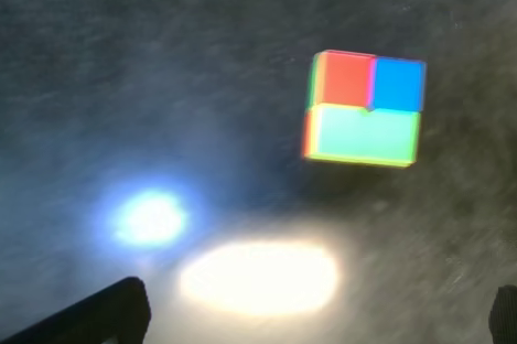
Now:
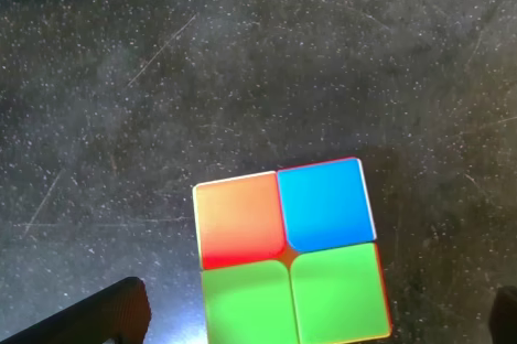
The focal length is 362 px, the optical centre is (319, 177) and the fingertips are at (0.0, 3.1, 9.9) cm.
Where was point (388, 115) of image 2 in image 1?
[431, 41]
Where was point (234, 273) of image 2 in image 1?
[338, 108]
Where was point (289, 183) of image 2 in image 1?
[380, 66]
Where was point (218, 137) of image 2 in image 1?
[309, 19]
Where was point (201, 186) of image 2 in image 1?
[327, 51]
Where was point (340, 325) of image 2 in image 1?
[384, 151]
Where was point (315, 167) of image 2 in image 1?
[398, 60]
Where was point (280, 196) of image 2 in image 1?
[373, 72]
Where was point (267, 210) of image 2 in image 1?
[363, 77]
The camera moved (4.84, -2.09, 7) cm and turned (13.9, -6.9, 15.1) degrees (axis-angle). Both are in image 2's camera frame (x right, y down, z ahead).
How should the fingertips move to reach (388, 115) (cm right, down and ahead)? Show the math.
In image 1: (431, 41)
Lens distortion: small
With the camera's turn undone = (431, 41) rotated by (-13.9, 6.9, -15.1) degrees = (443, 102)
Shift in x = 443 − 388 = 55 px
Pixels from centre = 443 − 319 = 124 px
Depth = (focal length × move right − pixels from centre × move ahead) / shift = (362 × 4.84 − 124 × 7) / 55 = (1752.08 − 868) / 55 = 884.08 / 55 = 16.1 cm
Right of the camera = (x − centre x) × depth / focal length = (388 − 319) × 16.1 / 362 = 3.1 cm
Down from the camera = (y − centre y) × depth / focal length = (115 − 177) × 16.1 / 362 = -2.8 cm
From the fingertips = (right, down, depth) − fingertips = (3.1, -2.8, 16.1) − (0.0, 3.1, 9.9) = (3.1, -5.9, 6.2) cm
Between the fingers? no
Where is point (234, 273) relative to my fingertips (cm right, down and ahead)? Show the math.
In image 1: (338, 108)
Lens distortion: small
With the camera's turn undone = (338, 108) rotated by (-13.9, 6.9, -15.1) degrees = (374, 187)
Shift in x = 374 − 234 = 140 px
Pixels from centre = 374 − 319 = 55 px
Depth = (focal length × move right − pixels from centre × move ahead) / shift = (362 × 4.84 − 55 × 7) / 140 = (1752.08 − 385) / 140 = 1367.08 / 140 = 9.8 cm
Right of the camera = (x − centre x) × depth / focal length = (234 − 319) × 9.8 / 362 = -2.3 cm
Down from the camera = (y − centre y) × depth / focal length = (273 − 177) × 9.8 / 362 = 2.6 cm
From the fingertips = (right, down, depth) − fingertips = (-2.3, 2.6, 9.8) − (0.0, 3.1, 9.9) = (-2.3, -0.5, -0.1) cm
Between the fingers? maybe
